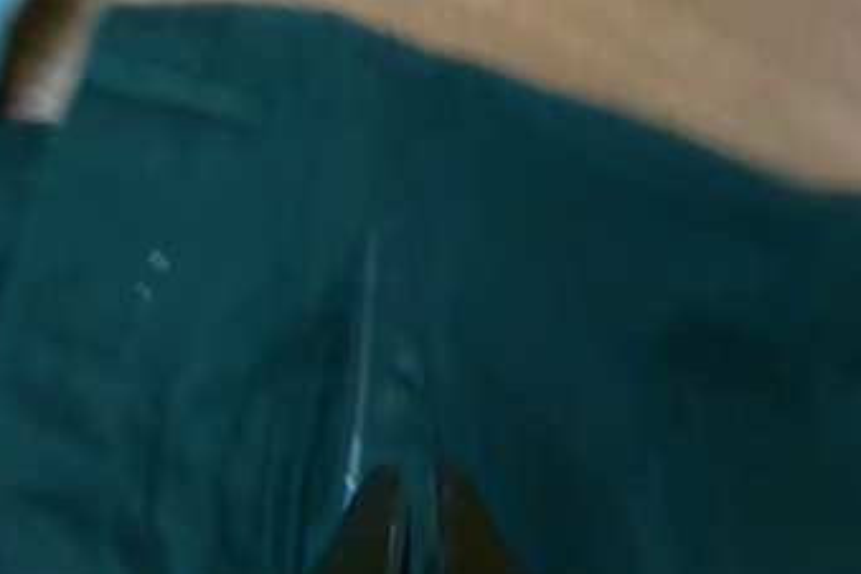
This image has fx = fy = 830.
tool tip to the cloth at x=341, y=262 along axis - 17 cm.
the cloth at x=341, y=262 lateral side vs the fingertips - Left.
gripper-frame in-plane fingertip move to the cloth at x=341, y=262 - Left: 3 cm; down: 7 cm.
